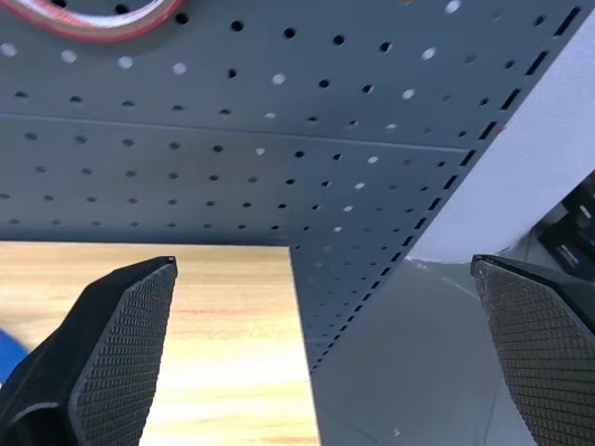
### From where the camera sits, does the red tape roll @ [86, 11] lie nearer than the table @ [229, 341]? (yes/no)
Yes.

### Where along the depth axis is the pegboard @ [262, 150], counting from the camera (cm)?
27.3 cm.

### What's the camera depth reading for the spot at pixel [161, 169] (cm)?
27.0 cm.

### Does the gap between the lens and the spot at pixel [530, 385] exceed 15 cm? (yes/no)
No.

